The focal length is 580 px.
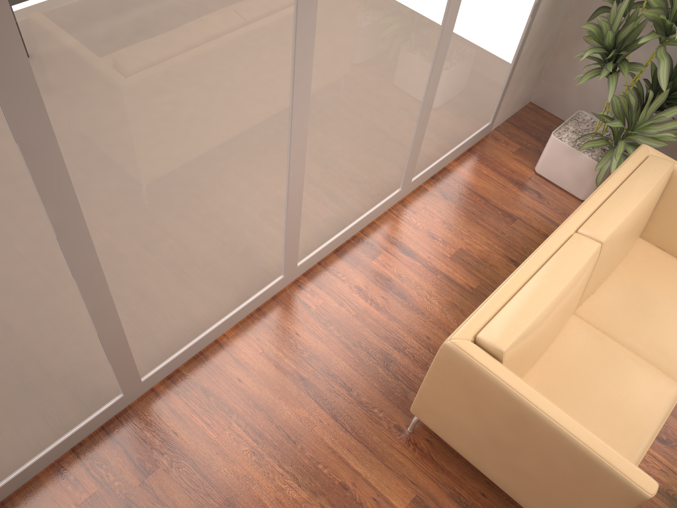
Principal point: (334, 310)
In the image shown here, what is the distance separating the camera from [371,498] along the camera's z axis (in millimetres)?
2628

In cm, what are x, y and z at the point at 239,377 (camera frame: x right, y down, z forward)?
(-47, 33, 291)

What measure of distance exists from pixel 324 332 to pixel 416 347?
50 centimetres

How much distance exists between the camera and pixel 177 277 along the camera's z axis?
2.42 meters

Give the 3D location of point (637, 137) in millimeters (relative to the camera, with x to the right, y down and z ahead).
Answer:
(1787, -1023, 3443)

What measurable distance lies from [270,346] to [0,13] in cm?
198

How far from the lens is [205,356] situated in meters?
2.96

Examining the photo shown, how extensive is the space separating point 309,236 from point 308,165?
20.5 inches

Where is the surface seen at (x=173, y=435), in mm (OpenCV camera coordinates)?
(-745, 578, 2703)

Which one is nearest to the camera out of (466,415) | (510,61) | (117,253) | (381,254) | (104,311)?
(117,253)

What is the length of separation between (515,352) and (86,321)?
1.61 metres

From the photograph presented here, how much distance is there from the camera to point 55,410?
7.70 feet

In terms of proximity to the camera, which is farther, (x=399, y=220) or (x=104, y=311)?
(x=399, y=220)

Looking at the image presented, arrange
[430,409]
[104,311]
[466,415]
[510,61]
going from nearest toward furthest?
[104,311]
[466,415]
[430,409]
[510,61]

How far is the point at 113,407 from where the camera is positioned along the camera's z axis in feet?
8.71

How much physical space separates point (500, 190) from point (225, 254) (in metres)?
2.15

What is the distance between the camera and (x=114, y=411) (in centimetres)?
268

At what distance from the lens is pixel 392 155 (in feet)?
10.7

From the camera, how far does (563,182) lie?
3.95 m

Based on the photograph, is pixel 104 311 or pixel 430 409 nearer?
pixel 104 311

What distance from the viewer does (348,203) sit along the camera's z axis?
3200 millimetres

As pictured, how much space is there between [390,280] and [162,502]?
169cm
